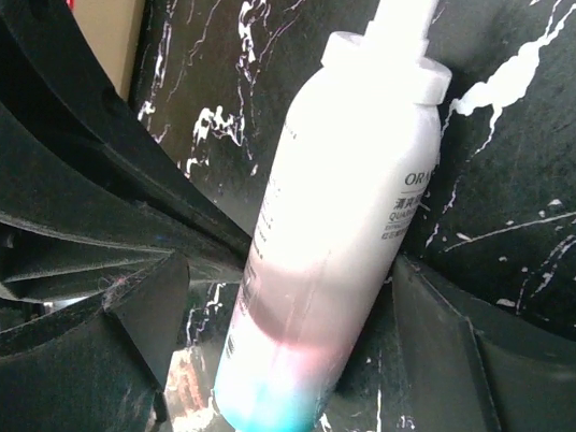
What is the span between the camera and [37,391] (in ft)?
0.225

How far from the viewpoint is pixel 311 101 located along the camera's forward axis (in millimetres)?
119

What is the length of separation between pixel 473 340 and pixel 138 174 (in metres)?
0.099

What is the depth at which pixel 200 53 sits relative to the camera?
10.91 inches

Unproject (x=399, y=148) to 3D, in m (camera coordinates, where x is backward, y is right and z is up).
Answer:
(-0.113, 0.027, 0.017)

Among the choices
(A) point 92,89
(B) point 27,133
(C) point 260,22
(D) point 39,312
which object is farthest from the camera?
(D) point 39,312

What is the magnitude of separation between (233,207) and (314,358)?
0.123m

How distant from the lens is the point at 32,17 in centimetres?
10.0

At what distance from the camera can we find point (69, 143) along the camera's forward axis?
124 millimetres

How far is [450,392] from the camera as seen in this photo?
8.8 cm

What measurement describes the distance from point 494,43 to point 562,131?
0.100 ft

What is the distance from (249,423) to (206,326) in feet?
0.453

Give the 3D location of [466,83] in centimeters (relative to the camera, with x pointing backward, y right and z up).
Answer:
(-12.8, 5.1, 3.7)

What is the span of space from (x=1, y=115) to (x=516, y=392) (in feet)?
0.336

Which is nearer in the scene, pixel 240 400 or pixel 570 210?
pixel 570 210

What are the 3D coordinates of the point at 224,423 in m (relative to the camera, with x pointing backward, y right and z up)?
(-0.282, -0.038, -0.125)

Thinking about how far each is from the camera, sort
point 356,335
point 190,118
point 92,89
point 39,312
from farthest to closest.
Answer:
point 39,312
point 190,118
point 356,335
point 92,89

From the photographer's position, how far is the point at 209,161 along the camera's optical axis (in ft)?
0.908

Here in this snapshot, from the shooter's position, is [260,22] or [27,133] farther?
[260,22]

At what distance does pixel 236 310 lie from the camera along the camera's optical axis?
0.522 feet

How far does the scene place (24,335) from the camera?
85mm

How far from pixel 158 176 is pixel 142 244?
0.021 m

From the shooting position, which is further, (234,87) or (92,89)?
(234,87)
